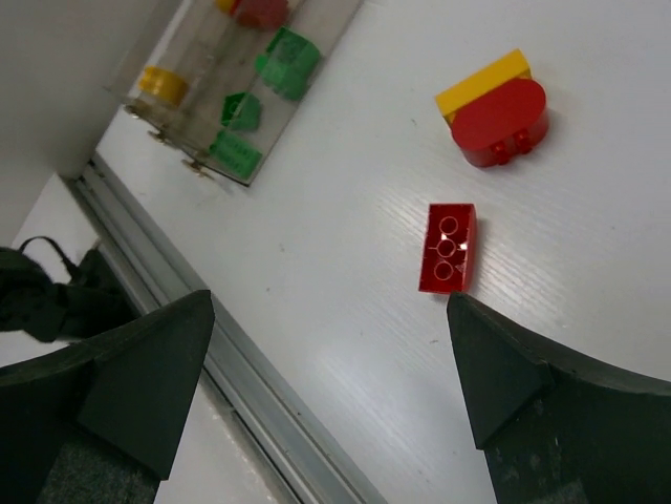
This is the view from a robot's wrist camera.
Q1. Zoomed in at the top of this image and scrolling down, which of the yellow brick at (514, 65) or the red lego at (448, 259) comes into view first?
A1. The yellow brick.

Q2. Moving the green brick at (229, 149) only sideways to close the gap with the red lego at (448, 259), does it go left or right?
A2. Right.

Q3. Moving the red lego at (448, 259) only sideways to close the gap with the green brick at (229, 149), does it go left or right?
A3. Left.

Q4. If the camera were centred on the yellow brick at (514, 65) and should pan to centre the green lego at (289, 60), which pan direction would be an error, right or left?
A4. Right.

Q5. A hand sweeping in sideways from the right side of the frame would come level with which one first, the yellow brick at (514, 65) or the green lego at (289, 60)?
A5. The yellow brick.

